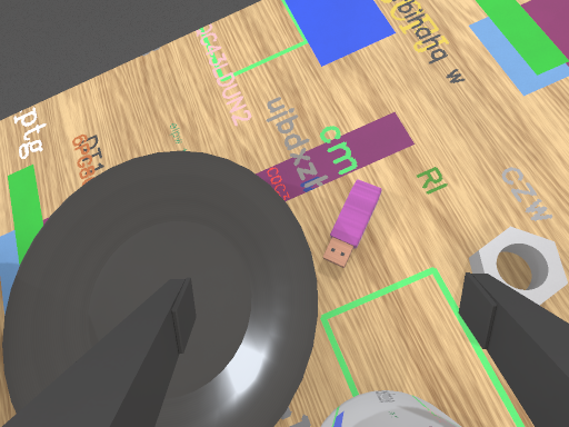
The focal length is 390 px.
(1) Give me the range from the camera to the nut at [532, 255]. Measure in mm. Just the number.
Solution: 177
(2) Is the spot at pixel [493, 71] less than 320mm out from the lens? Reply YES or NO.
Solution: YES
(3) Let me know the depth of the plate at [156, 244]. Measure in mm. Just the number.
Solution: 218
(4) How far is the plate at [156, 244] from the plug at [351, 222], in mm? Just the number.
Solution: 110
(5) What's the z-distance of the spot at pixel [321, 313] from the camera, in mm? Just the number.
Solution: 195
